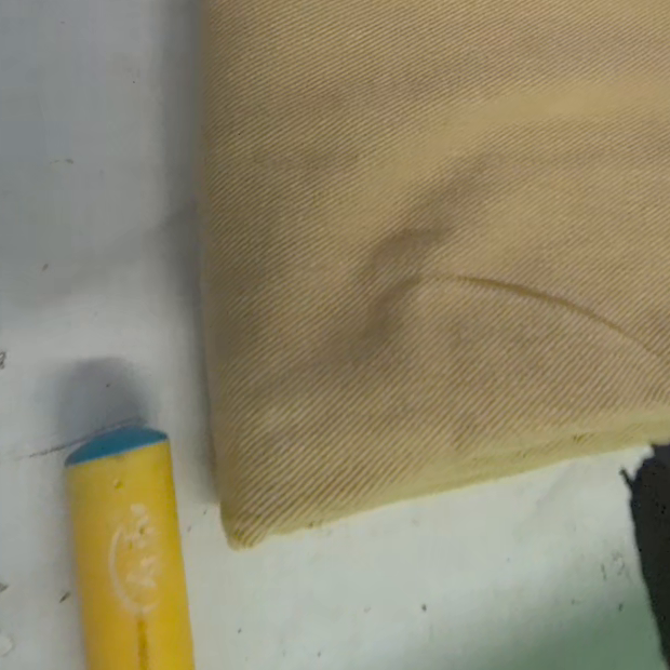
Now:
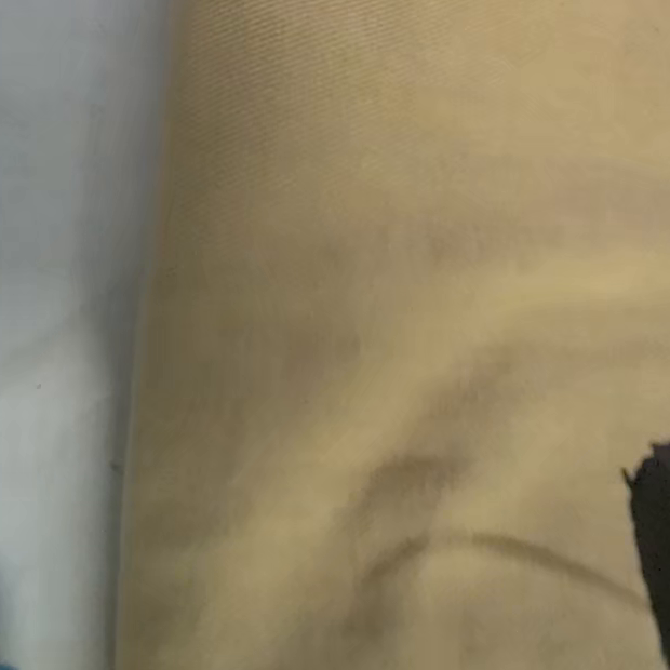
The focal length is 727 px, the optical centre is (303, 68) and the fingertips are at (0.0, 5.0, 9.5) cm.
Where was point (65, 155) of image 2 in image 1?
[168, 93]
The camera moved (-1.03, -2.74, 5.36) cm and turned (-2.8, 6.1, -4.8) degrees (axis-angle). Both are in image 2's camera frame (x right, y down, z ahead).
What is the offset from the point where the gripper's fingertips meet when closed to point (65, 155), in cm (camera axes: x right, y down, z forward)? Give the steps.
In image 1: (168, 93)
Lens distortion: small
Corrected for the turn = (168, 93) rotated by (2.8, -6.1, 4.8) degrees = (86, 43)
Parallax in y = 43 - 155 = -112 px
Pixels from centre = 43 - 68 = -25 px
Depth = (focal length * move down - pixels from centre * move ahead) / parallax = (727 * (-2.74) - (-25) * 5.36) / (-112) = (-1991.98 - (-134)) / (-112) = -1857.98 / (-112) = 16.6 cm
Right of the camera ~ -5.4 cm
Down from the camera ~ 1.8 cm
Offset = (right, down, depth) - fingertips = (-5.4, 1.8, 16.6) - (0.0, 5.0, 9.5) = (-5.4, -3.2, 7.1) cm
Between the fingers? no
